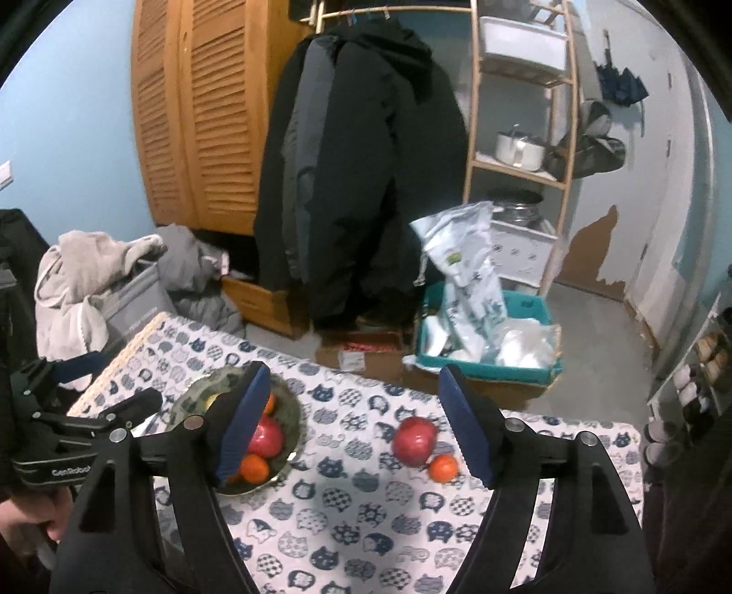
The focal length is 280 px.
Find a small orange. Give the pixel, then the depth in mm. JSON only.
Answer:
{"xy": [442, 468], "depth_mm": 330}

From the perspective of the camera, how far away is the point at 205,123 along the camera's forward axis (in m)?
0.668

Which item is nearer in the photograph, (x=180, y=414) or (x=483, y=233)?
(x=180, y=414)

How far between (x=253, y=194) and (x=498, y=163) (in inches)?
27.75

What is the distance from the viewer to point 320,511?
0.966ft

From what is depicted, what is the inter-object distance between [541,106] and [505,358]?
0.866 metres

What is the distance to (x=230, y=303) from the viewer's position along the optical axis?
1055 mm

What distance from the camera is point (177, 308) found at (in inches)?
34.33

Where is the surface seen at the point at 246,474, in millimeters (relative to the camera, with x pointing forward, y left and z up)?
(311, 147, -245)

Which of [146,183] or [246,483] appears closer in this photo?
[246,483]

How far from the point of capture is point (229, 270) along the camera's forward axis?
1.073m

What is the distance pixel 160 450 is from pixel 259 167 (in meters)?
0.777

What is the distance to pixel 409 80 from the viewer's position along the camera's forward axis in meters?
0.543

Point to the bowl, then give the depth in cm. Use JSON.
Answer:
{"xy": [293, 425], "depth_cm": 41.0}

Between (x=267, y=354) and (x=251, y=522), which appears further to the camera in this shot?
(x=267, y=354)

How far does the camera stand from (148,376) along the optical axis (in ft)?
1.582

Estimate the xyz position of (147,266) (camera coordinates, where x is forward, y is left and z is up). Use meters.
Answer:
(0.616, 0.561, 0.080)

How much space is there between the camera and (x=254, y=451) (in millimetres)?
349

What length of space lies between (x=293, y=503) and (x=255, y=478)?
6.3 centimetres
